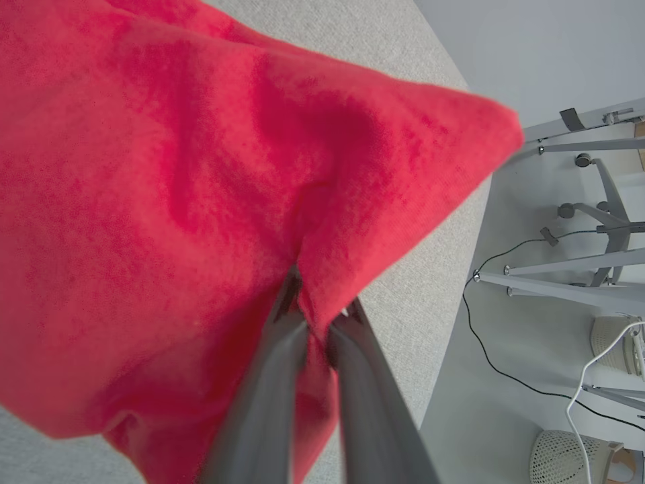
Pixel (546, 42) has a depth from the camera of 413 mm.
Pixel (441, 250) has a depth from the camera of 314 mm.
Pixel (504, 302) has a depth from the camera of 1207 mm.
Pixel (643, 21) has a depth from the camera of 349 mm.
